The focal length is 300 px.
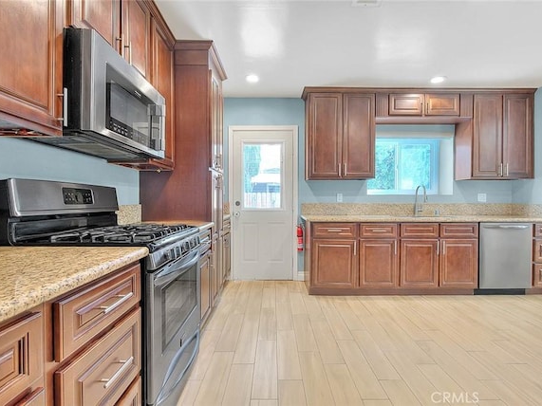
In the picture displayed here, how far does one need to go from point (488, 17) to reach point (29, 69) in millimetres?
2922

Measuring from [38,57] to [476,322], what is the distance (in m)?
3.58

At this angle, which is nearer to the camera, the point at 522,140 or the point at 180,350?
the point at 180,350

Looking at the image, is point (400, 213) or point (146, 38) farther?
point (400, 213)

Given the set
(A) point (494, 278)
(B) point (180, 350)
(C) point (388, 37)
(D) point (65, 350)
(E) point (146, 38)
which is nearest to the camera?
(D) point (65, 350)

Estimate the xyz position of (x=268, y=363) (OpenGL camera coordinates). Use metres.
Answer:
(-0.02, -1.11, -2.07)

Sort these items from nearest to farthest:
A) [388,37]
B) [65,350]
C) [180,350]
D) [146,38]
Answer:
1. [65,350]
2. [180,350]
3. [146,38]
4. [388,37]

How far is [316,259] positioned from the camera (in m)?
3.50

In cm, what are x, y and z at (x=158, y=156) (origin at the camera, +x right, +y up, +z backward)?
(-79, 32, -210)

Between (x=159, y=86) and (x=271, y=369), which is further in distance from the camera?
(x=159, y=86)

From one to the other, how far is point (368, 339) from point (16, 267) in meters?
2.33

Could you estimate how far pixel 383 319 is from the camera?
281 cm

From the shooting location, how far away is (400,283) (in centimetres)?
347

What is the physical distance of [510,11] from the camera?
2.18 meters

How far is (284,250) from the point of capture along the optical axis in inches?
165

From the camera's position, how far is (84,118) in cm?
131

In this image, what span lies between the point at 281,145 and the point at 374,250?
1.85 m

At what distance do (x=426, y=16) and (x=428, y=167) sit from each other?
2.40 meters

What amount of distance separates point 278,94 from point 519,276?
3.67 m

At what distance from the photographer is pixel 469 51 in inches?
109

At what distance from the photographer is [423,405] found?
5.34 feet

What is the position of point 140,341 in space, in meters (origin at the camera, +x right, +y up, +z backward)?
(-0.57, -0.61, -1.34)

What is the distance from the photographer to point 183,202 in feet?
8.88
